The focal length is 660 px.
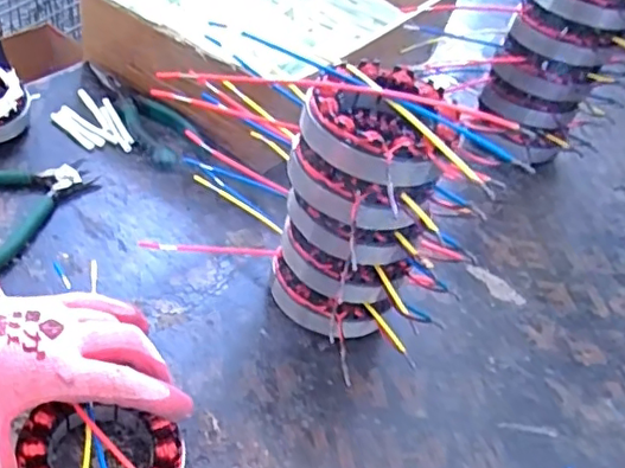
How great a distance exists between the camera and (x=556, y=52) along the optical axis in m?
0.591

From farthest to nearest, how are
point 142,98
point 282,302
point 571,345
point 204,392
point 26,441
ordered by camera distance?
point 142,98, point 571,345, point 282,302, point 204,392, point 26,441

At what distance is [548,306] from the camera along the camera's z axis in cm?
53.7

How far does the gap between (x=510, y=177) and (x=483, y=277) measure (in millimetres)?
143

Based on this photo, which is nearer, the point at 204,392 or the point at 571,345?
the point at 204,392

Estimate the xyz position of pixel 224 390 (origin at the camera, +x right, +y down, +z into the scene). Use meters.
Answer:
(-0.056, 0.098, 0.410)

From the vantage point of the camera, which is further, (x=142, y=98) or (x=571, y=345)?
(x=142, y=98)

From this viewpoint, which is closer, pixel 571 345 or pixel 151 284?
pixel 151 284

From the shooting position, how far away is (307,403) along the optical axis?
0.418m

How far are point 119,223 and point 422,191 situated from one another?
23.1 centimetres

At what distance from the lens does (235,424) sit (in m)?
0.395

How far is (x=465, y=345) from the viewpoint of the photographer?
48.2cm

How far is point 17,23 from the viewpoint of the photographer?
121.7 centimetres

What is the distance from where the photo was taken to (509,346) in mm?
496

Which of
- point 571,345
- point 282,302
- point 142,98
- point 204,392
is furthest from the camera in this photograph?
point 142,98

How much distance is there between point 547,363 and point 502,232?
132 millimetres

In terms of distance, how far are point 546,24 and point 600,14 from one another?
0.134 feet

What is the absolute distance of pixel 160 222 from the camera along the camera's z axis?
1.654 feet

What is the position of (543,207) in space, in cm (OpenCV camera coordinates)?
(19.7, -2.2, 63.0)

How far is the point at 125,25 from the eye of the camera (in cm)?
57.5

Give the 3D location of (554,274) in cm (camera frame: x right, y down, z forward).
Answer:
(18.5, 3.3, 56.5)

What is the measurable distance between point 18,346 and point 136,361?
66 millimetres
